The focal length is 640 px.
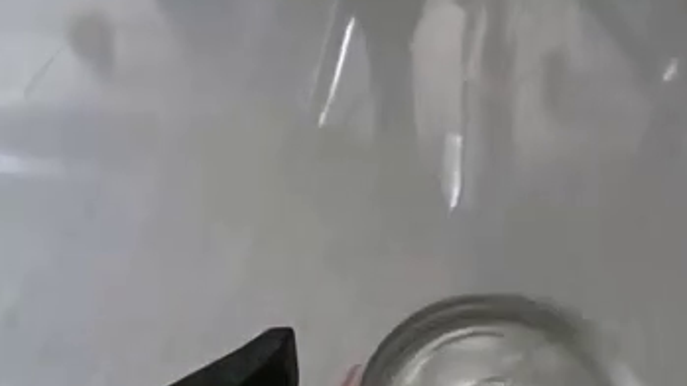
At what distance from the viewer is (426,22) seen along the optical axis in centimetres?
43.7

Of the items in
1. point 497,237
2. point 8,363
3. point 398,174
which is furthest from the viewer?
point 398,174

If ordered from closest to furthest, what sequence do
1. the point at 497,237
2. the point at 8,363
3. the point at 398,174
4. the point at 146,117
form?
the point at 8,363
the point at 497,237
the point at 398,174
the point at 146,117

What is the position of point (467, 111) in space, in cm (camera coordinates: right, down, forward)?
(7.2, -4.7, 36.9)

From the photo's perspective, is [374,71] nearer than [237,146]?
No

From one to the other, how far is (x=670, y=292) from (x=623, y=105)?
0.141 metres

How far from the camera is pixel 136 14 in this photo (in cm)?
44.5

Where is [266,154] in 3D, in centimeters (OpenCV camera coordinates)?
(-3.8, -1.9, 34.6)

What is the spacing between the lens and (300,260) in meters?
0.295

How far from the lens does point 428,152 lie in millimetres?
345

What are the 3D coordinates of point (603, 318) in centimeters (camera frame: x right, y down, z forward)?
(11.4, 5.5, 26.4)

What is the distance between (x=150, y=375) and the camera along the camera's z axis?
0.257 metres

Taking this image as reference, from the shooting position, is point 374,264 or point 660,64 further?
point 660,64

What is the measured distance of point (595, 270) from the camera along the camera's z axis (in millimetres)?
282

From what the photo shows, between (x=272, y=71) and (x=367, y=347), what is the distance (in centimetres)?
20.0

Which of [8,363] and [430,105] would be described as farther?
[430,105]

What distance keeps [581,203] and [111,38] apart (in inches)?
11.80

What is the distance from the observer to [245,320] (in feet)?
0.898

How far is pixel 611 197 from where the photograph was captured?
316mm

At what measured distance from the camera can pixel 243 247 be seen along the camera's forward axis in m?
0.302

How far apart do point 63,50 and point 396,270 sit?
25.6 centimetres

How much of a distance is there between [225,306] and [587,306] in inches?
6.22

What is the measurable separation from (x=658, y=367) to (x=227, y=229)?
7.97 inches
